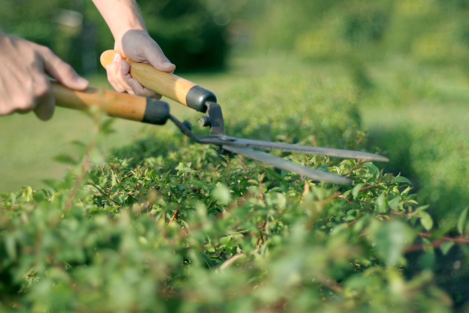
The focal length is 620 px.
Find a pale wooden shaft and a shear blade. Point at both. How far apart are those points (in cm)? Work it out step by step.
Pale wooden shaft: at (153, 78), depth: about 96.2 cm
Shear blade: at (306, 149), depth: about 77.0 cm
Offset across the image: about 24.2 cm
Depth offset = 96.2 - 77.0 = 19.2 cm
Distance = sqrt(offset across the image^2 + depth offset^2) = sqrt(24.2^2 + 19.2^2) = 30.9 cm
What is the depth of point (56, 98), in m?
0.72
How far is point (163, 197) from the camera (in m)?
0.81
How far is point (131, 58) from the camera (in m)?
1.04
